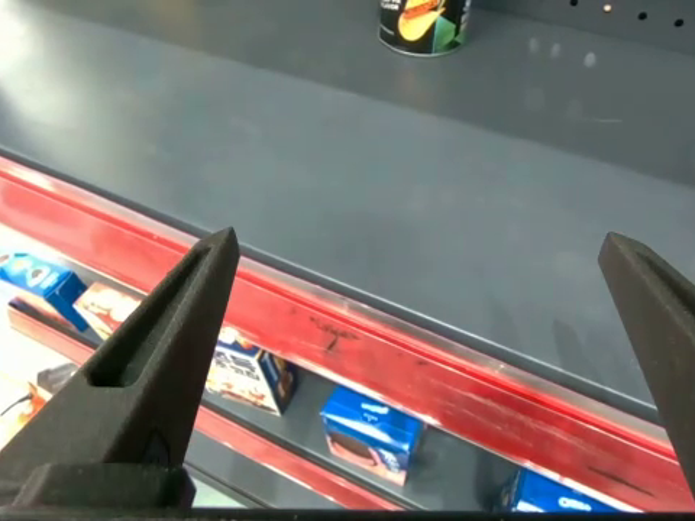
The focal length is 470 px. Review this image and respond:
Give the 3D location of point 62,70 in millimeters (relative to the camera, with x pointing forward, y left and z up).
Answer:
(333, 192, 129)

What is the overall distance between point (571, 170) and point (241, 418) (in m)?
0.457

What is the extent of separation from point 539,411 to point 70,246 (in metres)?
0.271

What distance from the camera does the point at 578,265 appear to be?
22.5 cm

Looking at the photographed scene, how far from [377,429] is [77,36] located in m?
0.393

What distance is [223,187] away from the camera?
26.4cm

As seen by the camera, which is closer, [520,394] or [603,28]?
[520,394]

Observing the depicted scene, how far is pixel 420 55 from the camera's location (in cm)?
33.3

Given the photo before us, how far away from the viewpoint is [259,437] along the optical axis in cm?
55.4

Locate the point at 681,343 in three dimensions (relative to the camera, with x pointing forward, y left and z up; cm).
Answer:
(8.5, -6.4, -1.6)

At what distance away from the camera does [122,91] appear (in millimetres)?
315

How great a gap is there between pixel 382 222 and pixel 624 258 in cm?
14.9

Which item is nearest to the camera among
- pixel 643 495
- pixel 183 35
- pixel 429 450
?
pixel 643 495

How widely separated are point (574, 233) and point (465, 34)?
0.625 feet

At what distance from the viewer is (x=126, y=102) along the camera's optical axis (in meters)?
0.308

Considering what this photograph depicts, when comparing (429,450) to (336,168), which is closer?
(336,168)

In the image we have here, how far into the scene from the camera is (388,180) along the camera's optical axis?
10.37 inches

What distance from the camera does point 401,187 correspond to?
260 millimetres

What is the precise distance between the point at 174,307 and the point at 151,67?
11.39 inches

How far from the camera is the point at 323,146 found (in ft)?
0.920

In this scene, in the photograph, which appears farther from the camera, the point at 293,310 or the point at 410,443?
the point at 410,443

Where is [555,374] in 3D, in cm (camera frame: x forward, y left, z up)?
(19.6, -9.0, -4.9)

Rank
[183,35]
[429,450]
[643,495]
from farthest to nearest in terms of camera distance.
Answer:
1. [429,450]
2. [183,35]
3. [643,495]
